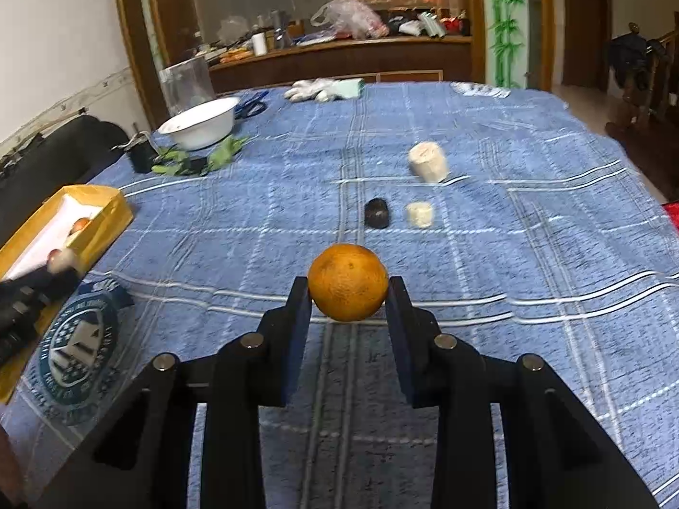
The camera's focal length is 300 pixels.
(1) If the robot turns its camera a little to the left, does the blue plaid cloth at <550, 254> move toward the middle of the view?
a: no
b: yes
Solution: a
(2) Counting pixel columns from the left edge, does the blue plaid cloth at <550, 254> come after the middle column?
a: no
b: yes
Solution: b
